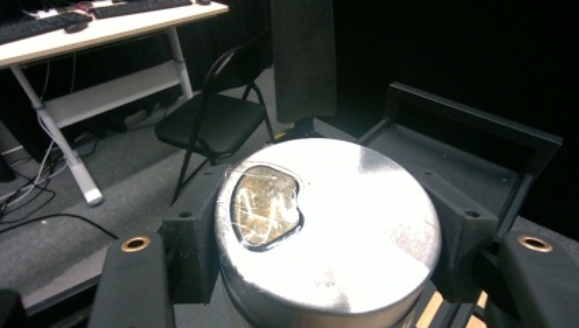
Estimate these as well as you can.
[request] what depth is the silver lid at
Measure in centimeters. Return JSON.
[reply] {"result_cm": 7.5}
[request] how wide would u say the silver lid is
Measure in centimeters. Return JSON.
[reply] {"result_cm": 5.7}
